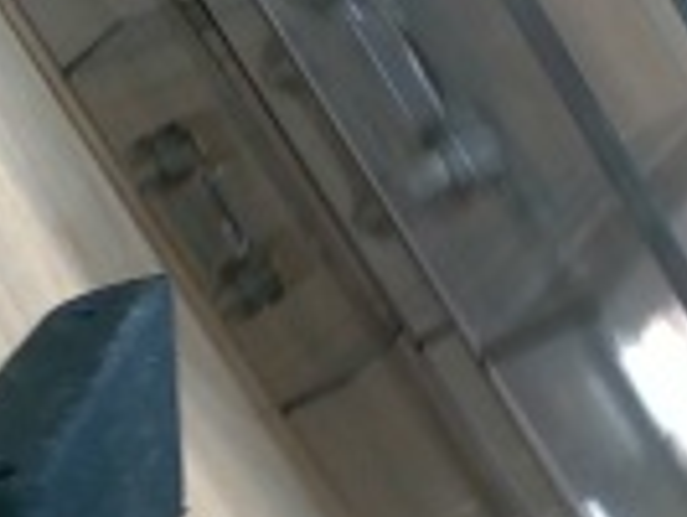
Taking depth into account, what's the distance between the drawer handle at (204, 219) and the spot at pixel (369, 224)? Use millimetres. Number only.
29
checking depth order, the spot at pixel (637, 38) or the spot at pixel (498, 266) nearer the camera?
spot at pixel (637, 38)
Quick check: how far is the spot at pixel (508, 483) from the spot at pixel (637, 38)? Use millimetres. Number only.
77
Checking: how far is the spot at pixel (74, 7) from the spot at pixel (498, 266)? Use millimetres. Number only.
84
depth of the drawer handle at (204, 219)
Use millimetres. Number only.
191
distance camera the spot at pixel (508, 483)
Use millimetres. Number only.
186
Quick one: depth of the spot at pixel (539, 452)? Use millimetres. Number only.
181
